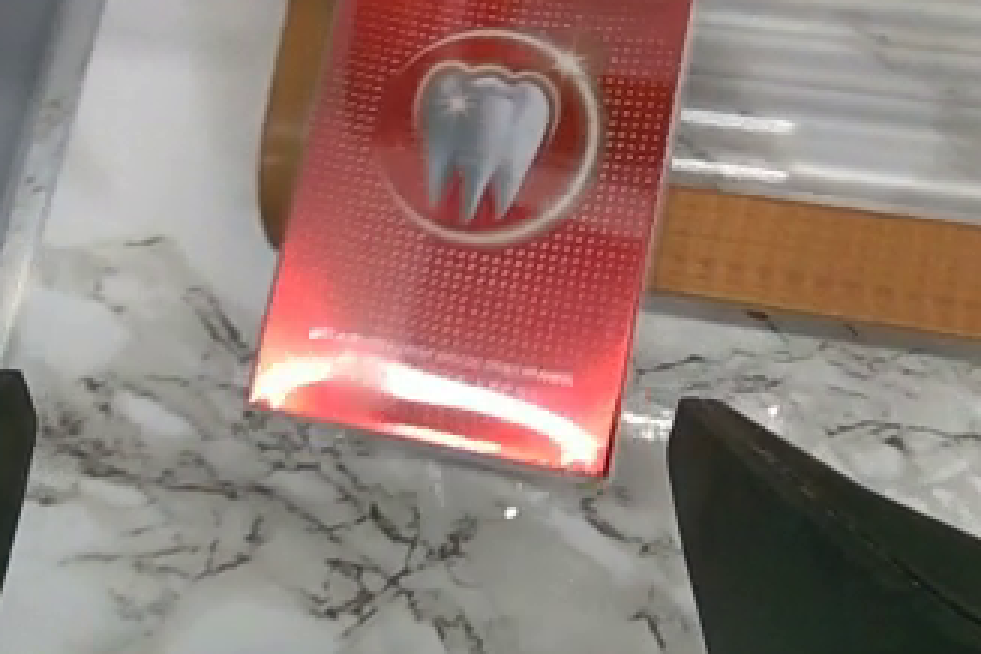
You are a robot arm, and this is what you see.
[request] Moving forward 0.03 meters along where it's aimed, does the hand stay short of the tooth-print red carton at <472, 223>?
[reply] Yes.
